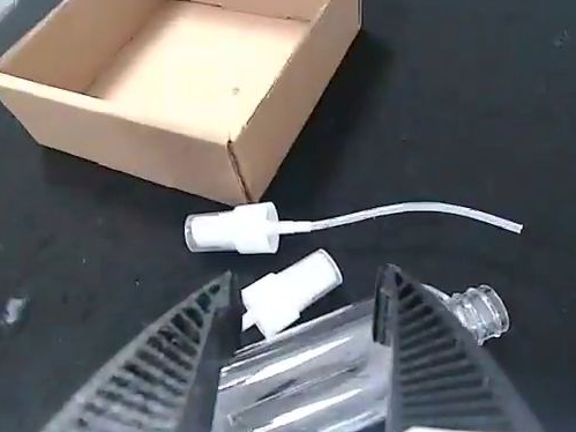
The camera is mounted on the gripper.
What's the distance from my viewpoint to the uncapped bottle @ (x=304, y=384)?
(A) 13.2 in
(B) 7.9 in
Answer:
(B)
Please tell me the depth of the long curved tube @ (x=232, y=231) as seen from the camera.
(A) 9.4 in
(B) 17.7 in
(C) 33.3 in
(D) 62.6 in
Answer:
(A)
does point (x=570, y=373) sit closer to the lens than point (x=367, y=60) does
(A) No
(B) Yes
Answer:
(B)
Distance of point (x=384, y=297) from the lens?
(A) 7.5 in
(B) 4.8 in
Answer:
(B)
